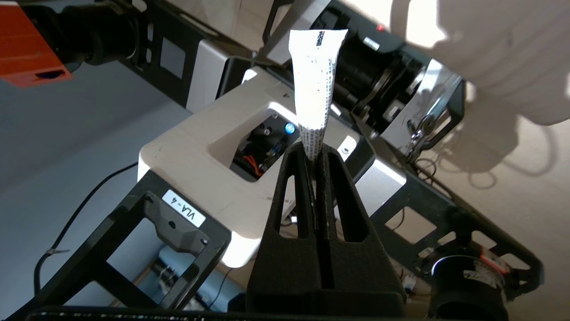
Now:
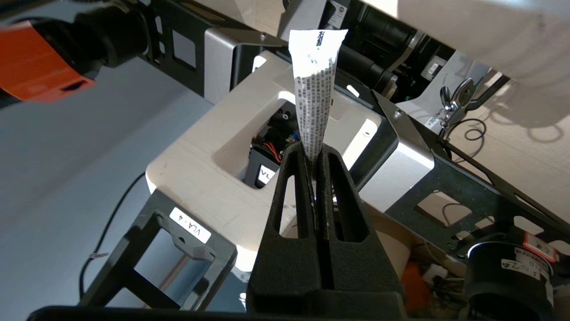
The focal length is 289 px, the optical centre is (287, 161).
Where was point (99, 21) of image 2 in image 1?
[90, 17]
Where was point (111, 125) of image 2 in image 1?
[68, 133]
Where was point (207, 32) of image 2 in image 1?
[201, 42]
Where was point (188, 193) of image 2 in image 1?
[182, 177]
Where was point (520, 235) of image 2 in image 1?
[478, 249]
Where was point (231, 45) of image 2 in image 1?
[224, 57]
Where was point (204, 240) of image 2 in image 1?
[197, 224]
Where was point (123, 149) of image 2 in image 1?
[77, 161]
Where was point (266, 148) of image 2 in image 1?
[245, 161]
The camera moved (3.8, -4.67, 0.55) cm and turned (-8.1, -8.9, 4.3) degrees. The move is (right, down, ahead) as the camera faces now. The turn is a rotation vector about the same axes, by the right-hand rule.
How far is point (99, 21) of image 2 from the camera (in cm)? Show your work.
In image 1: (90, 17)
Lens distortion: small
With the camera's turn undone = (90, 17) rotated by (8.1, 8.9, -4.3) degrees = (127, -8)
Shift in y = -8 - 21 = -29 px
Pixels from centre = -8 - 161 = -169 px
Depth = (focal length * move down - pixels from centre * move ahead) / shift = (289 * (-4.67) - (-169) * 0.55) / (-29) = (-1349.63 - (-92.95)) / (-29) = -1256.68 / (-29) = 43.3 cm
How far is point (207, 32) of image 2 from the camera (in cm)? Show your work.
In image 1: (201, 42)
Lens distortion: small
With the camera's turn undone = (201, 42) rotated by (8.1, 8.9, -4.3) degrees = (234, 2)
Shift in y = 2 - 32 = -30 px
Pixels from centre = 2 - 161 = -159 px
Depth = (focal length * move down - pixels from centre * move ahead) / shift = (289 * (-4.67) - (-159) * 0.55) / (-30) = (-1349.63 - (-87.45)) / (-30) = -1262.18 / (-30) = 42.1 cm
